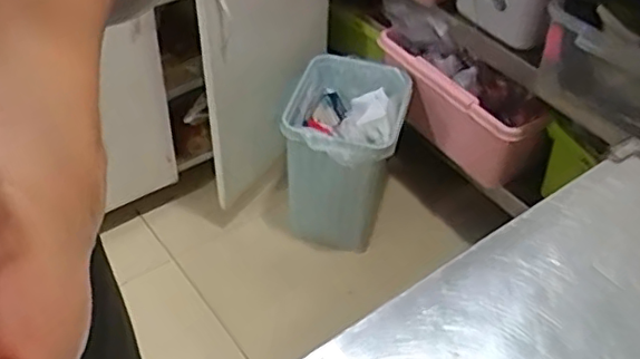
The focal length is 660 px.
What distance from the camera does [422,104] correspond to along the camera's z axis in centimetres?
141.8

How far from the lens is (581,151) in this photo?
3.959 ft

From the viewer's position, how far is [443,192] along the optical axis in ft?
4.816

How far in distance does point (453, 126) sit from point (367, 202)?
0.820ft

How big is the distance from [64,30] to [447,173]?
133.5 centimetres

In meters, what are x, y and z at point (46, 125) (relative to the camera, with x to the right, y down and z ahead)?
(-0.059, -0.012, 0.144)

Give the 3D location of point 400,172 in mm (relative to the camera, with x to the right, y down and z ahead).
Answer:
(189, -17, 1556)

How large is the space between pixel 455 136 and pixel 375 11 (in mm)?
344

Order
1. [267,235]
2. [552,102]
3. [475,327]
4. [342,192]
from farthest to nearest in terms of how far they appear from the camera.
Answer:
[267,235], [342,192], [552,102], [475,327]

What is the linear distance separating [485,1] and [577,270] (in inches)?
36.99

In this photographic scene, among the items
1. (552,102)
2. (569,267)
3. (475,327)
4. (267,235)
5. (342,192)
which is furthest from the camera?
(267,235)

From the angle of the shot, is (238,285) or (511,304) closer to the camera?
(511,304)

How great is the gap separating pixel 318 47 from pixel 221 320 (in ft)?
2.032

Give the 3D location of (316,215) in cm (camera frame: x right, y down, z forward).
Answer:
(-0.8, 7.8, 142.6)

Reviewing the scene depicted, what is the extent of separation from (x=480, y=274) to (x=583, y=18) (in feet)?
2.505

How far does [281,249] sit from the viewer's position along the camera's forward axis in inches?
56.46

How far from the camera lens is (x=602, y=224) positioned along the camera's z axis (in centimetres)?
42.0

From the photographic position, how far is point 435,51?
1.393 metres

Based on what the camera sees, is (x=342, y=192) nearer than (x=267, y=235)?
Yes

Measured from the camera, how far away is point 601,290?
1.239 feet

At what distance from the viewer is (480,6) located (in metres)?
1.257

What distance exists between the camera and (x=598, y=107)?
3.582 ft
